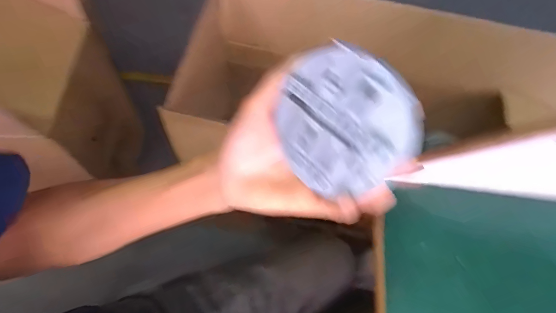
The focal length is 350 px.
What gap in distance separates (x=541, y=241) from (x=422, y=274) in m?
0.157

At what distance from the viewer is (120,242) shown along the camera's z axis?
332mm

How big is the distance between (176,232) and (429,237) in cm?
75.9

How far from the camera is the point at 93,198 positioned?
321 mm

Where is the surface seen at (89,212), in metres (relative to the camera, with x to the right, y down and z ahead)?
(-0.172, 0.051, 0.318)

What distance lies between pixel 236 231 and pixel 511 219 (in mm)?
732

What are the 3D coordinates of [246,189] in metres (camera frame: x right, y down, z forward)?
(-0.026, 0.027, 0.289)

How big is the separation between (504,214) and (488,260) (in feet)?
0.218

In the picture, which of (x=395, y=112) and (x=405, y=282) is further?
(x=405, y=282)

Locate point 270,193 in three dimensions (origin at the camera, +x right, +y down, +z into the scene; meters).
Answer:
(-0.006, 0.030, 0.286)

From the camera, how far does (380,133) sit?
0.216m

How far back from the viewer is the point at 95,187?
32.8 centimetres

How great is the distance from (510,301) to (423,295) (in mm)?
104

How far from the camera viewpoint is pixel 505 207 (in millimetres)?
479

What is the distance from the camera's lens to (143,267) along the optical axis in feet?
3.340

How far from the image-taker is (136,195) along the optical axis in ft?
1.055

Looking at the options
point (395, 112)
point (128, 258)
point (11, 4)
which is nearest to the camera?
point (395, 112)

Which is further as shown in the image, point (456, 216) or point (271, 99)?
point (456, 216)

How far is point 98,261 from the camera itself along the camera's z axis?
3.309ft

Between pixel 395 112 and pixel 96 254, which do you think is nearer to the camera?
pixel 395 112

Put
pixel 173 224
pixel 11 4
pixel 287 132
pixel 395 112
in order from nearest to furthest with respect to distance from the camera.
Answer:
1. pixel 395 112
2. pixel 287 132
3. pixel 173 224
4. pixel 11 4

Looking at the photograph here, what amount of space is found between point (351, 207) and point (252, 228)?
2.695 ft

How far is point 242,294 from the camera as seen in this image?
486 millimetres
